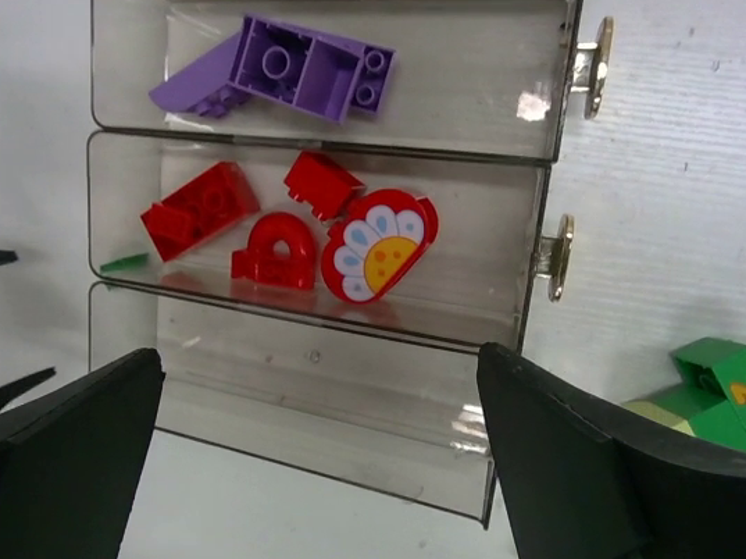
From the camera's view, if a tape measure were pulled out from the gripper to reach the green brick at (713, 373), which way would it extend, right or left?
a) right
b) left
a)

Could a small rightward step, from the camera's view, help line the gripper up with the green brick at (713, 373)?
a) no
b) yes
b)

